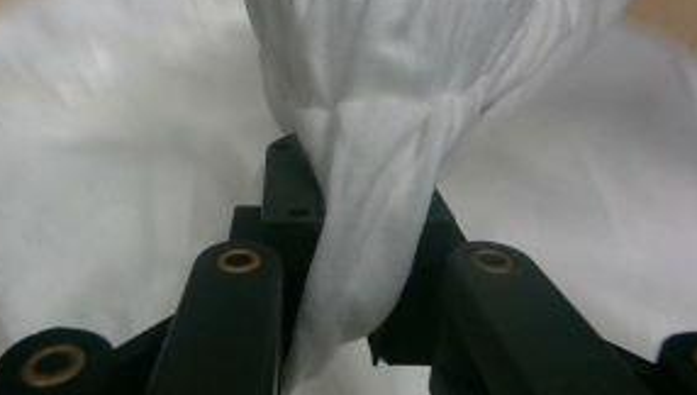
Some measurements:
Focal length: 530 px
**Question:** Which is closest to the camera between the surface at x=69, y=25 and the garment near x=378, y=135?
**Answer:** The nearer one is the garment near x=378, y=135.

